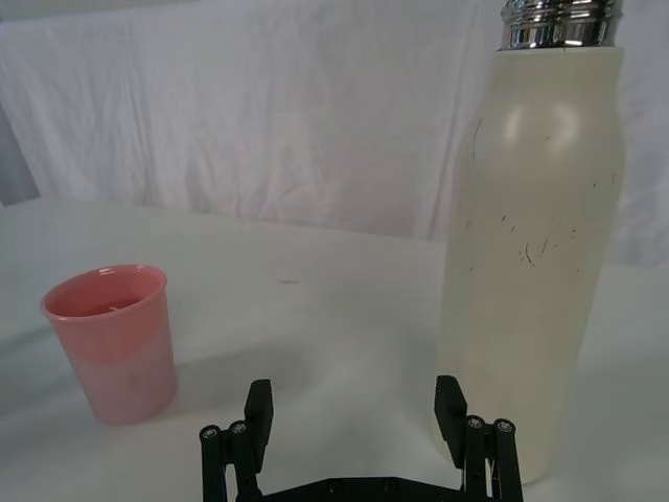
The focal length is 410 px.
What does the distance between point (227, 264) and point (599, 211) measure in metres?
0.40

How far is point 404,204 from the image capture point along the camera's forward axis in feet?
1.94

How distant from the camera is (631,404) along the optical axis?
262 mm

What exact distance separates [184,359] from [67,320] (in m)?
0.11

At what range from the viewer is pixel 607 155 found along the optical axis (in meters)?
0.14

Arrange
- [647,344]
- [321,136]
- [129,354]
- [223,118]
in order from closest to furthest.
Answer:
[129,354]
[647,344]
[321,136]
[223,118]

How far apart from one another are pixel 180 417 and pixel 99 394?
50mm

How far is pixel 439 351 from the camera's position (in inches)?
8.37

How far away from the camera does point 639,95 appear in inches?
17.38

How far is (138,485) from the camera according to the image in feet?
0.71

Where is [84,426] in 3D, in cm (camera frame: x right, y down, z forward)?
(-16.0, 10.6, 25.7)

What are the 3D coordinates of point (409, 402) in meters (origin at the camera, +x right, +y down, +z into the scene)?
(0.047, 0.095, 0.271)

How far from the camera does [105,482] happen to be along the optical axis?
8.67 inches

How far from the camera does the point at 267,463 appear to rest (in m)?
0.23

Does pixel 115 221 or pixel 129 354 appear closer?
pixel 129 354

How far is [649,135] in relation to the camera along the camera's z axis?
1.477 ft

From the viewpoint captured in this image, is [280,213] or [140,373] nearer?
[140,373]

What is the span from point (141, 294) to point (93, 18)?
0.65 m

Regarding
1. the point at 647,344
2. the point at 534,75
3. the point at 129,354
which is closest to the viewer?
the point at 534,75

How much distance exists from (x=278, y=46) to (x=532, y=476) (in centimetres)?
57.9

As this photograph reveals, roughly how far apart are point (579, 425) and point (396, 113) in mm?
424

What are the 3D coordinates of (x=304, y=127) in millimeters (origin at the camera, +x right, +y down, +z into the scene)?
(-49, -192, 605)

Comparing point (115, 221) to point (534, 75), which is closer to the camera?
point (534, 75)
